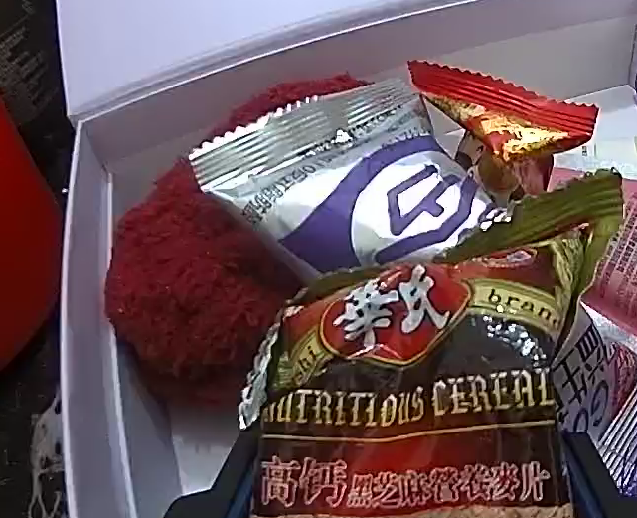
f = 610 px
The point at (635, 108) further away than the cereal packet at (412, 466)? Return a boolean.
true
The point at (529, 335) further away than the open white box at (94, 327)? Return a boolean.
false
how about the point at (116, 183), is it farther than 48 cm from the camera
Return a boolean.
false
